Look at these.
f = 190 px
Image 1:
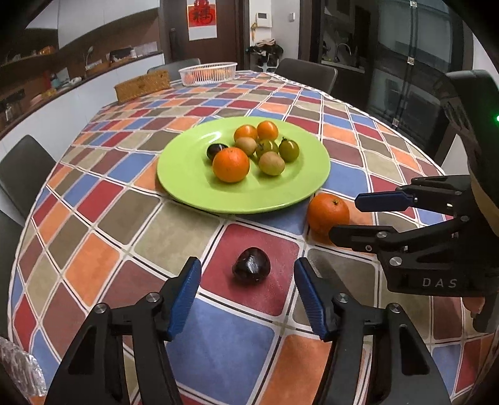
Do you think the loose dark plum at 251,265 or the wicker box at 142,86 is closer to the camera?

loose dark plum

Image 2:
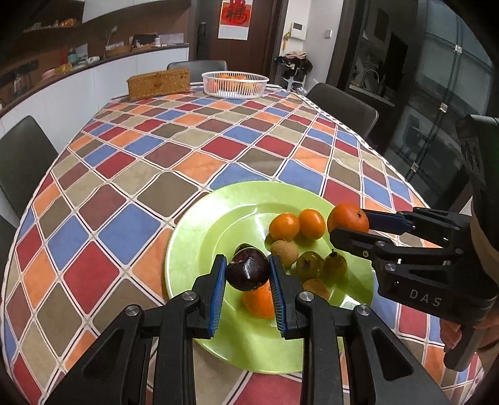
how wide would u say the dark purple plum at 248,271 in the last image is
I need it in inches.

1.0

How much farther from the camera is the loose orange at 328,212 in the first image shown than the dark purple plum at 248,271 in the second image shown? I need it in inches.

1.8

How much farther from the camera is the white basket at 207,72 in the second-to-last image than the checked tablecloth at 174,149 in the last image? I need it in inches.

11.1

